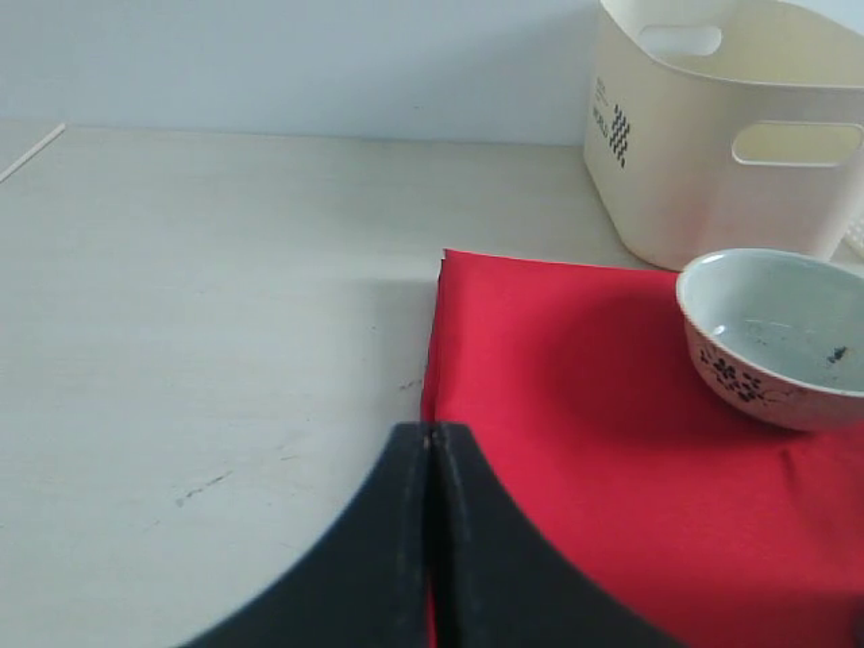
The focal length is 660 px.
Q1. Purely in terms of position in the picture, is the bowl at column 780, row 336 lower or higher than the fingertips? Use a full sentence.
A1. In the picture, the bowl at column 780, row 336 appears higher than the fingertips.

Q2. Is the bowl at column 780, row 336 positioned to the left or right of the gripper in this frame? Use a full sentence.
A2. From the hand's current position, the bowl at column 780, row 336 is to the right.

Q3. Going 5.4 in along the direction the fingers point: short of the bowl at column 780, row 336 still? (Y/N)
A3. Y

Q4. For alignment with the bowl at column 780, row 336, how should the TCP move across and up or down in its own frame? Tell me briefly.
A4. Move 7.7 in to the right and 3.2 in down.

